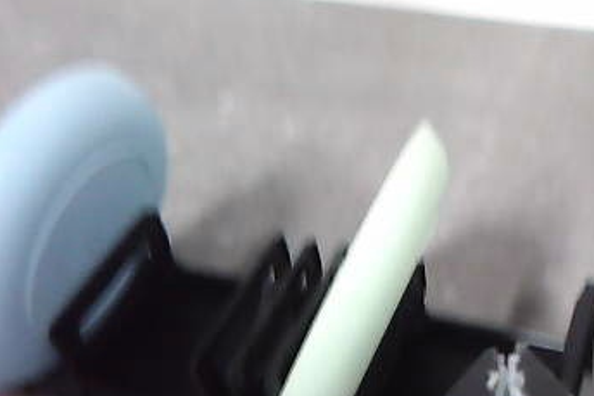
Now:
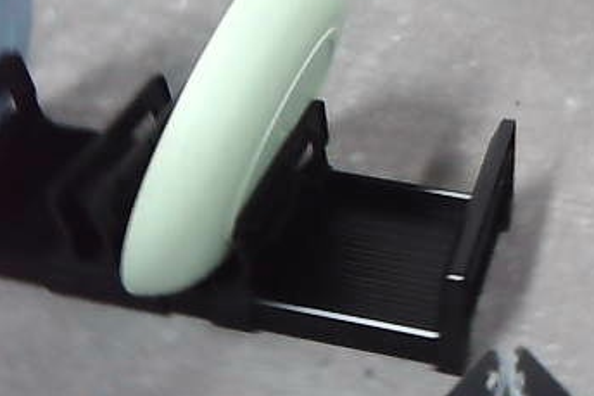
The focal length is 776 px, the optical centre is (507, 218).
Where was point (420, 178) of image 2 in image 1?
[508, 317]
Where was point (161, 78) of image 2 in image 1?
[282, 239]
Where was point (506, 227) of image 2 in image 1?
[590, 372]
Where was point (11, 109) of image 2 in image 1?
[147, 258]
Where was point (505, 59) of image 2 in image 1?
[584, 187]
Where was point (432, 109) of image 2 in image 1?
[518, 242]
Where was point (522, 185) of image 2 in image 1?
out of view
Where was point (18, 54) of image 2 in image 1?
[155, 210]
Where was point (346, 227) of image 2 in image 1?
[442, 371]
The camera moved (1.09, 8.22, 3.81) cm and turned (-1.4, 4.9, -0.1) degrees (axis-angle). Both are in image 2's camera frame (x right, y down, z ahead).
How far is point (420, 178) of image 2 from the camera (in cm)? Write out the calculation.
Same point in image 1: (508, 317)
Lens distortion: small
With the camera's turn undone = (508, 317) rotated by (1.4, -4.9, 0.1) degrees = (441, 298)
Shift in y = 298 - 178 = 120 px
Pixels from centre = 298 - 218 = 80 px
Depth = (focal length * move down - pixels from centre * move ahead) / shift = (776 * 8.22 - 80 * 3.81) / 120 = (6378.72 - 304.8) / 120 = 6073.92 / 120 = 50.6 cm
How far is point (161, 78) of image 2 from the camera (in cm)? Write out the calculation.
Same point in image 1: (282, 239)
Lens distortion: small
With the camera's turn undone = (282, 239) rotated by (1.4, -4.9, 0.1) degrees = (208, 220)
Shift in y = 220 - 78 = 142 px
Pixels from centre = 220 - 218 = 2 px
Depth = (focal length * move down - pixels from centre * move ahead) / shift = (776 * 8.22 - 2 * 3.81) / 142 = (6378.72 - 7.62) / 142 = 6371.1 / 142 = 44.9 cm
